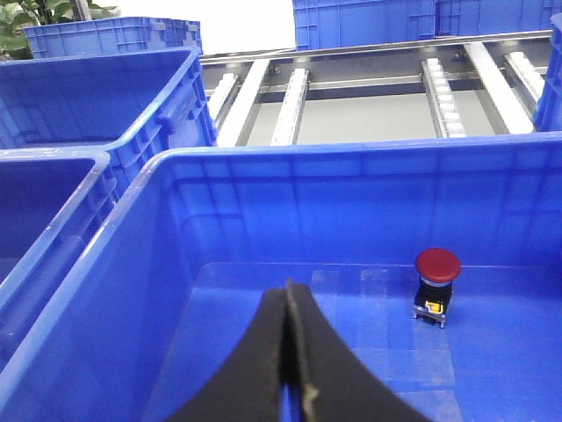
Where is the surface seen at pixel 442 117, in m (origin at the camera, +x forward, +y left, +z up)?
(0.782, -0.294, 0.150)

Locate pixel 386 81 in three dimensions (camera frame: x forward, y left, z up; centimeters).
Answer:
(104.6, -26.1, 28.8)

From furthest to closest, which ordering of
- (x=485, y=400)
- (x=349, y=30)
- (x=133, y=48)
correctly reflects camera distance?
(x=133, y=48) > (x=349, y=30) > (x=485, y=400)

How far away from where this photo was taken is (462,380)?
39.1 cm

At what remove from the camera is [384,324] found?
445 mm

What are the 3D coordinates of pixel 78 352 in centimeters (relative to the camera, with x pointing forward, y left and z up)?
(31.0, 14.2, -10.7)

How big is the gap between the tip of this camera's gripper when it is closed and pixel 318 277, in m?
0.39

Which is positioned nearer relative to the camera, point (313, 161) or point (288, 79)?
point (313, 161)

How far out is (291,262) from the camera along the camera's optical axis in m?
0.52

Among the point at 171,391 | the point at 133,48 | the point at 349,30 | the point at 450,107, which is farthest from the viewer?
the point at 133,48

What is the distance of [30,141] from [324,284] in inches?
27.32

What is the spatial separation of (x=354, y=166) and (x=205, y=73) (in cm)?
77.5

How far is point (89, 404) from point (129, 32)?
1.41 meters

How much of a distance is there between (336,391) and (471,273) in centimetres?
45.8

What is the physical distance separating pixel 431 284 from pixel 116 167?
0.35m

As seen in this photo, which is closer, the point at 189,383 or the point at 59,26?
the point at 189,383

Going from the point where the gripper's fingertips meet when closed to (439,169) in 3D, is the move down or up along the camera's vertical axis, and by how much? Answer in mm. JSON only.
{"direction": "up", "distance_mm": 62}

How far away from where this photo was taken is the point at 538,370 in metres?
0.39

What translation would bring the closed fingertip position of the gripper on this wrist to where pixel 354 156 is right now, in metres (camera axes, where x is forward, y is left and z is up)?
(0.300, -0.070, 0.074)

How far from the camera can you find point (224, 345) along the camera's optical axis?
449 mm

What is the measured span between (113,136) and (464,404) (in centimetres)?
72.8

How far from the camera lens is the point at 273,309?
98mm

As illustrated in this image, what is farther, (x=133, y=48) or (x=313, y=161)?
(x=133, y=48)

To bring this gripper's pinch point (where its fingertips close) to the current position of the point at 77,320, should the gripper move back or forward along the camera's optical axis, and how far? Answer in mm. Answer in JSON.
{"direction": "forward", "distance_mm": 194}

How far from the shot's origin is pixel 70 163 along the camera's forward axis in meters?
0.47

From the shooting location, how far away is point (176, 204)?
1.543 ft

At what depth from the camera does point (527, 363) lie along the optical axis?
1.288 feet
